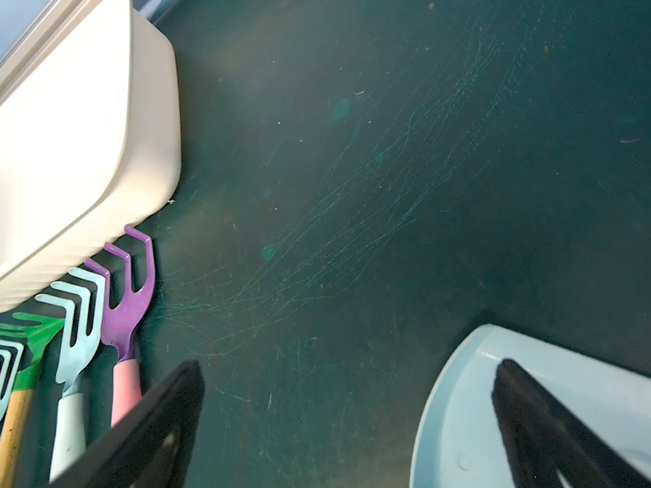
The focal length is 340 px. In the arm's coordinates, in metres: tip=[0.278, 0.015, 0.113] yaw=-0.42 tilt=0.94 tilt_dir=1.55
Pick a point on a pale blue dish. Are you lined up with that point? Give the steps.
Pale blue dish: at (457, 404)
Spot straight below the gripper: (431, 371)
Gap right in the picture ≈ 0.013 m
Gap up in the picture ≈ -0.014 m
Picture right, in the arm's axes = (cos(yaw), sin(yaw)) = (cos(-0.42), sin(-0.42)) = (0.913, -0.408)
Picture up, in the arm's axes = (-sin(yaw), cos(yaw)) = (0.408, 0.913)
Move = gap right × picture right + gap up × picture up = 0.013 × (0.913, -0.408) + (-0.014) × (0.408, 0.913) = (0.006, -0.018) m
New position = tip + move = (0.278, 0.015) + (0.006, -0.018) = (0.284, -0.003) m
Distance to move = √(0.006² + (-0.018)²) = 0.019 m
Lined up (within 0.02 m)? 0.019 < 0.02, so yes
